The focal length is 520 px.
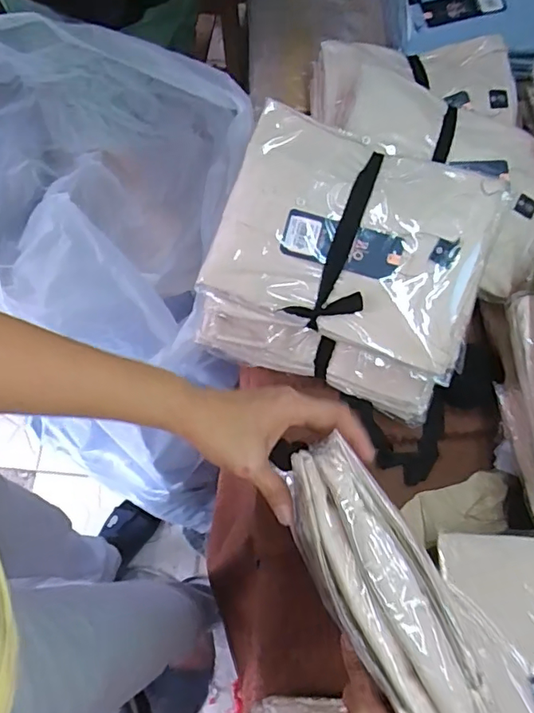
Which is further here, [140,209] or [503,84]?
[140,209]

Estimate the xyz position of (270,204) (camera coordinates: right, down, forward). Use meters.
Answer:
(0.004, -0.155, 0.530)

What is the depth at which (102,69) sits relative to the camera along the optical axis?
2.576 feet

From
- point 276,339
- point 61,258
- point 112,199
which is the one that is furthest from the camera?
point 112,199

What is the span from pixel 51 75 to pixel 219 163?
1.091 ft

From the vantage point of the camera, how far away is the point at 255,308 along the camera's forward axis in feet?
1.803

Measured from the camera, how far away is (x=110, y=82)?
814 mm

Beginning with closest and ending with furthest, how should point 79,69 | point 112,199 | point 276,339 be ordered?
point 276,339 < point 79,69 < point 112,199

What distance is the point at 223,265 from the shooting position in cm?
53.6

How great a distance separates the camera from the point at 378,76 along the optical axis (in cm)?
63.0

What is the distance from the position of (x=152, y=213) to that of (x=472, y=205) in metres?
0.748

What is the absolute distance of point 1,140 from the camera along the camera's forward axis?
0.868 metres

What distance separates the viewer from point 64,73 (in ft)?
2.663

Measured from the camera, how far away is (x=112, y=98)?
0.850 meters

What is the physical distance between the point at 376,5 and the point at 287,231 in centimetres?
55.5

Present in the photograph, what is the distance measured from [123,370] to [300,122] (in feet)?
1.116

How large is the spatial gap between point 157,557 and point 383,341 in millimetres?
890

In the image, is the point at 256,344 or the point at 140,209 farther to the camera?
the point at 140,209

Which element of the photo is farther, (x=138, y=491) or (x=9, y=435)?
(x=9, y=435)

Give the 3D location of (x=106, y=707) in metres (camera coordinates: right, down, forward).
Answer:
(-0.184, 0.402, 0.594)

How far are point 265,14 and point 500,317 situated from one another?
0.631 meters

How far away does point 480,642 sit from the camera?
54.1 centimetres

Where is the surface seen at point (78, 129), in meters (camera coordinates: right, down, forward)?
(-0.345, -0.415, 0.949)
